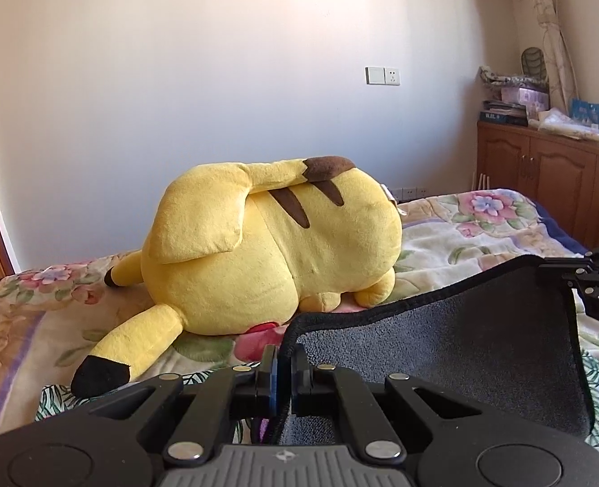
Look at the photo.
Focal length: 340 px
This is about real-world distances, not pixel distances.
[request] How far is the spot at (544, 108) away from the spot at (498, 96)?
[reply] 0.9 ft
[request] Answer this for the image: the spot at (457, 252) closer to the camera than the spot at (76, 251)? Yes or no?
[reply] yes
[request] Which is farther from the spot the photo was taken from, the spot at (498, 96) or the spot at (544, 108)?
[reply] the spot at (498, 96)
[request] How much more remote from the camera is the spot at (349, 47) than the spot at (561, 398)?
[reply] 3.7 ft
